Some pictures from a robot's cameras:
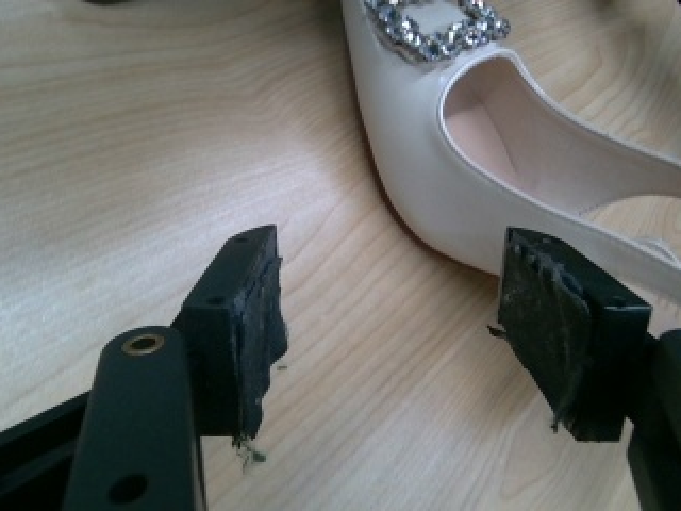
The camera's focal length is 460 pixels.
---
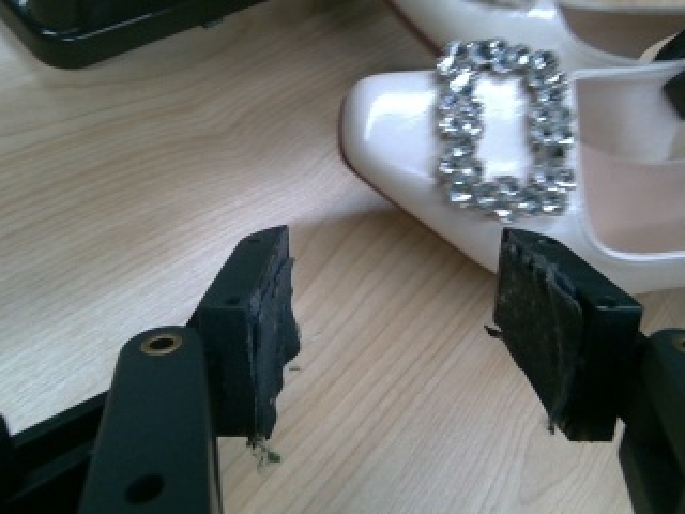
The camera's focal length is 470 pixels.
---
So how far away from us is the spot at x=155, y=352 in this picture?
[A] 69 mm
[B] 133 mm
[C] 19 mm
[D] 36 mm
[A]
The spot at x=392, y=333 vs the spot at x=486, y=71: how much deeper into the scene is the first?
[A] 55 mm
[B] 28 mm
[B]
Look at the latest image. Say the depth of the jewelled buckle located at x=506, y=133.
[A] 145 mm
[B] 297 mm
[A]
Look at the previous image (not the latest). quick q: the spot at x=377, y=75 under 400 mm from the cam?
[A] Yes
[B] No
[A]
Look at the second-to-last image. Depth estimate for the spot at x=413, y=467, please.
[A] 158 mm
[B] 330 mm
[A]
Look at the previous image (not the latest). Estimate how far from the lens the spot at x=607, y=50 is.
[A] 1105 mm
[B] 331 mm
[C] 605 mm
[B]
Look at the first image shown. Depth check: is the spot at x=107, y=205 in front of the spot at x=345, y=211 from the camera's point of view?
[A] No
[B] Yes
[B]
